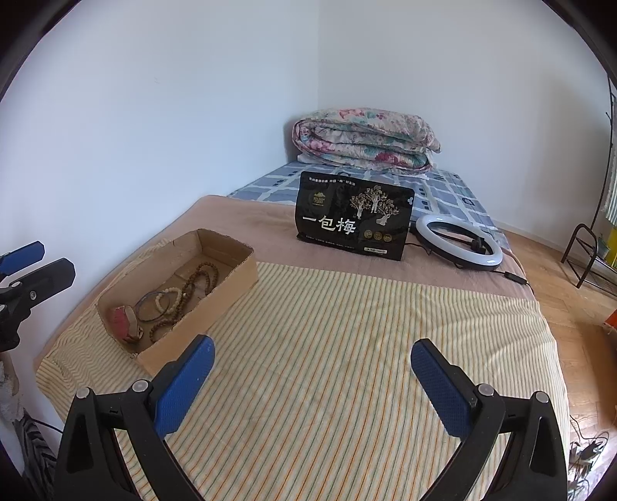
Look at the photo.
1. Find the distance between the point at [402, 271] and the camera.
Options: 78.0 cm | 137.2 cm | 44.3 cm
44.3 cm
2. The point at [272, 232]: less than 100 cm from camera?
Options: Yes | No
Yes
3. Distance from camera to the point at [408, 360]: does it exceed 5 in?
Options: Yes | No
Yes
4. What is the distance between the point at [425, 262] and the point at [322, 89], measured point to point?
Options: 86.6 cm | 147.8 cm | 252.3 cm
147.8 cm
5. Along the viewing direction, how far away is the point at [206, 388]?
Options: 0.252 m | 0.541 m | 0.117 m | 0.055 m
0.252 m
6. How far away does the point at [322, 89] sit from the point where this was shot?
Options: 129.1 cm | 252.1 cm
129.1 cm
